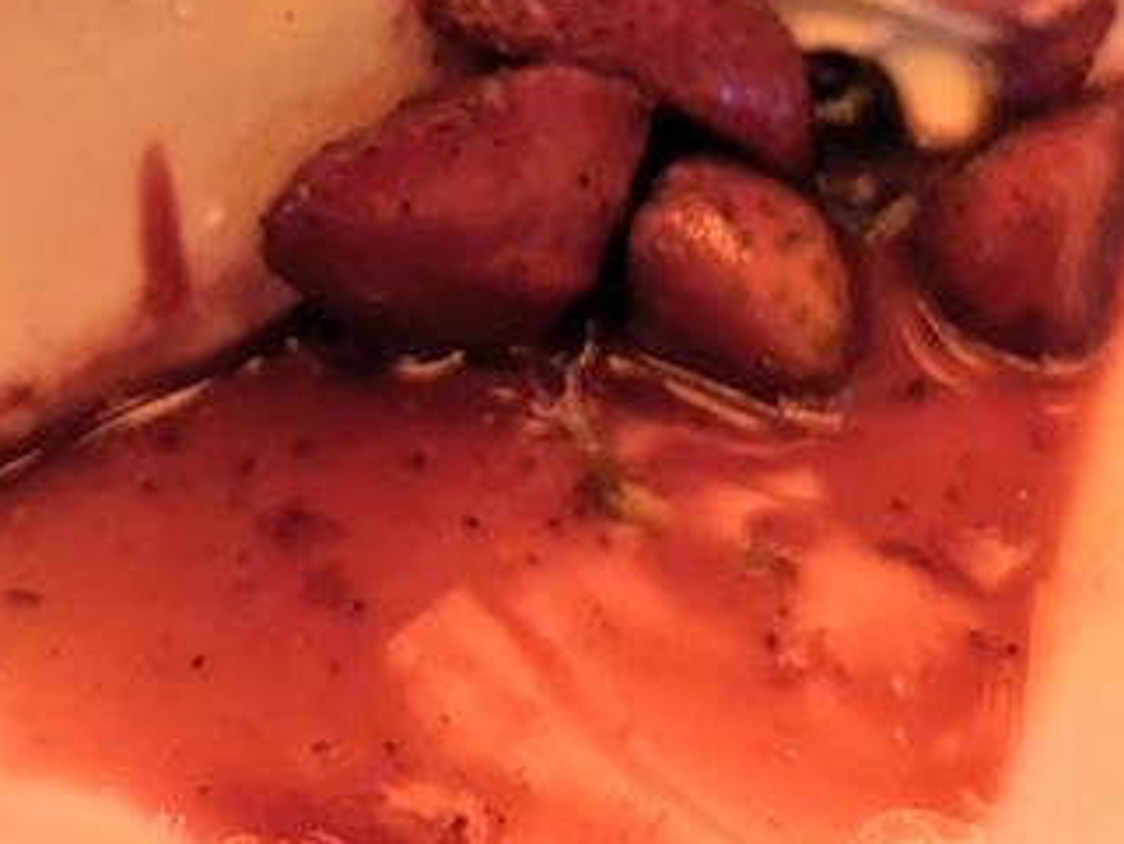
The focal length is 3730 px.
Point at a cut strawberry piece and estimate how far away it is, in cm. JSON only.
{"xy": [463, 208], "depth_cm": 24.5}
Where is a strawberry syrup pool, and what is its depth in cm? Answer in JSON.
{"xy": [530, 646], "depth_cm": 23.3}
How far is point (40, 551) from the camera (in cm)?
24.0
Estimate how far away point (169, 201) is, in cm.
25.1
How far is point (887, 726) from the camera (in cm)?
22.6
